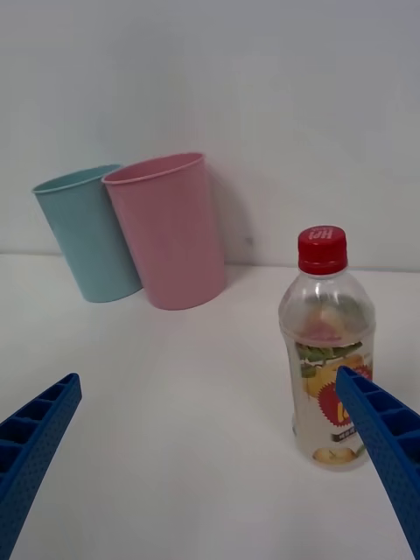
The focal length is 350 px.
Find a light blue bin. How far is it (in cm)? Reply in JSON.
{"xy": [84, 234], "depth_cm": 57.8}
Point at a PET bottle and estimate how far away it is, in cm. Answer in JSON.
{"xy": [326, 350], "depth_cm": 22.9}
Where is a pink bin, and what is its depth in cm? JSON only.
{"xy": [169, 231], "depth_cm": 50.3}
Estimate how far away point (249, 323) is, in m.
0.498
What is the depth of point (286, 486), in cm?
28.8
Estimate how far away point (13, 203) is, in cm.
91.3
